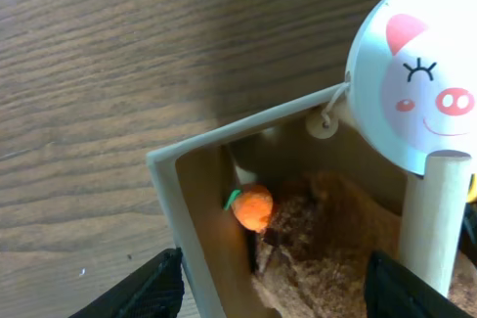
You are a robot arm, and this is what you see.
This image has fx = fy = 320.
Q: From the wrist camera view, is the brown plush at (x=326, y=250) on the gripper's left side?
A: no
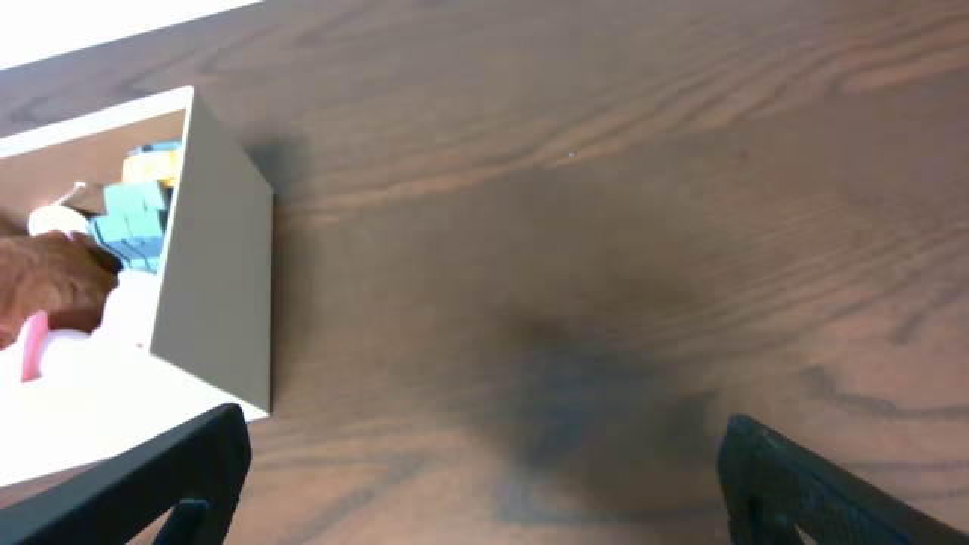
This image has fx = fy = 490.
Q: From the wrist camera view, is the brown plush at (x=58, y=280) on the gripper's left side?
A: yes
